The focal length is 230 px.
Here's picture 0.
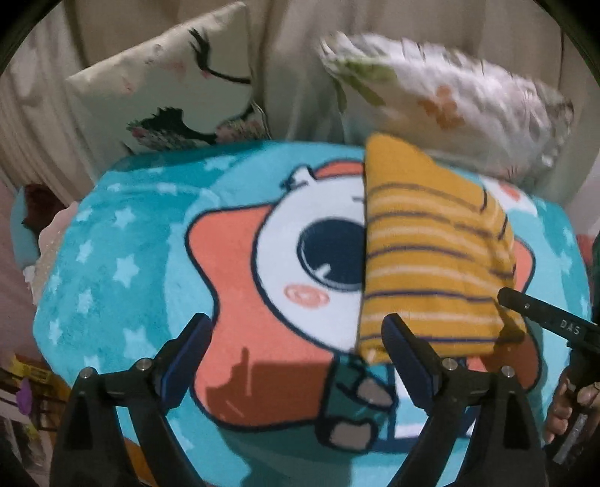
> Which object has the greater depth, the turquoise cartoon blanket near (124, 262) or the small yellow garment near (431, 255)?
The turquoise cartoon blanket.
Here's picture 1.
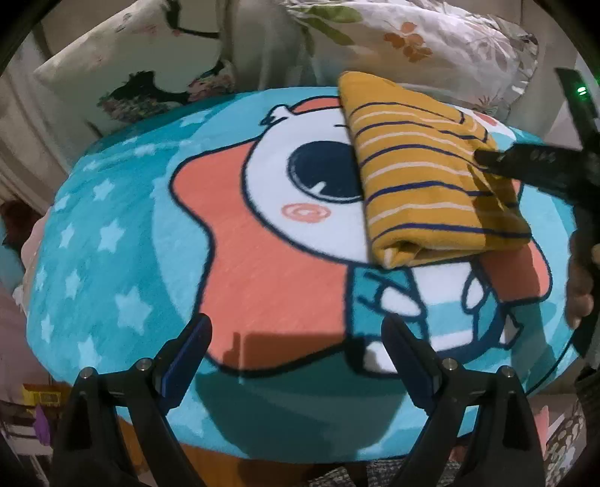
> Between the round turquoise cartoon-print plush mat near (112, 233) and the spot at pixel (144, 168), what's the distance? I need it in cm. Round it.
~11 centimetres.
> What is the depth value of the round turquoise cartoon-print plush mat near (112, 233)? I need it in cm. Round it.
~24 centimetres.
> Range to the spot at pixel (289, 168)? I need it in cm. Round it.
~25 centimetres.
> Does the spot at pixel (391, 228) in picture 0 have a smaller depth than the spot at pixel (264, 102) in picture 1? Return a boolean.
True
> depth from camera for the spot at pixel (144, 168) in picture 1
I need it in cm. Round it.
~28 centimetres.
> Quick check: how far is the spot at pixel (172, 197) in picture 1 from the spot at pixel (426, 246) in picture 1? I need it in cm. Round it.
~28 centimetres.
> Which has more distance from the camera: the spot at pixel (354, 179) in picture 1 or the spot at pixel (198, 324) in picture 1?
The spot at pixel (354, 179) in picture 1.
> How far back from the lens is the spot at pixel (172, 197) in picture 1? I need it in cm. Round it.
~25 centimetres.
